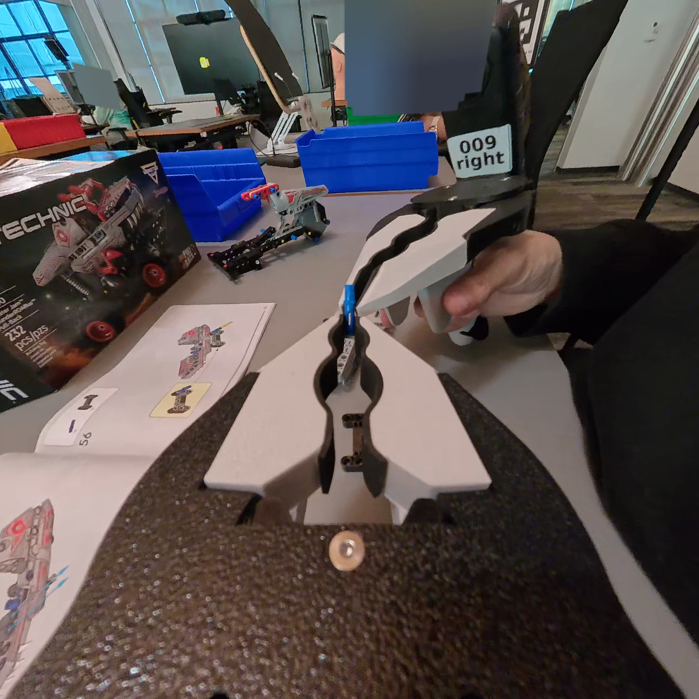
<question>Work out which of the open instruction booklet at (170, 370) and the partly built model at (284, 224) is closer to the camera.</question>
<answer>the open instruction booklet</answer>
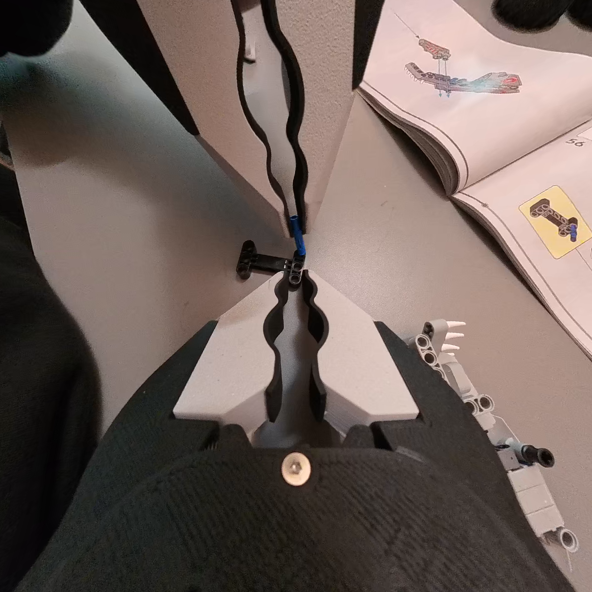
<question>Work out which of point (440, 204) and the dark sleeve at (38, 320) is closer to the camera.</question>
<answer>the dark sleeve at (38, 320)</answer>
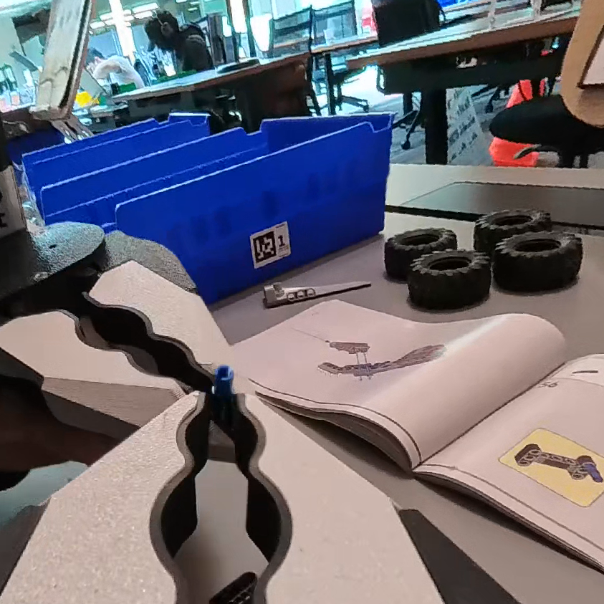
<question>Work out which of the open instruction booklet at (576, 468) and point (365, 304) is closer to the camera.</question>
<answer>the open instruction booklet at (576, 468)</answer>
